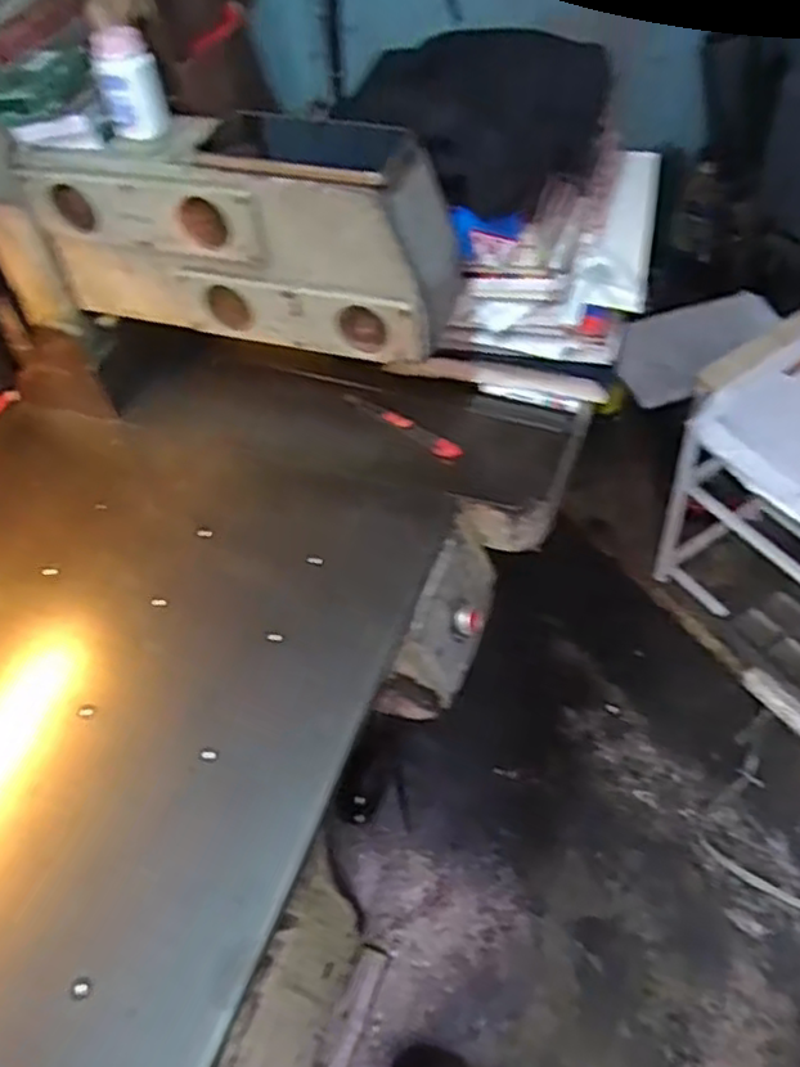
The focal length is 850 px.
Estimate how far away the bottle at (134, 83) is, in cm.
71.1
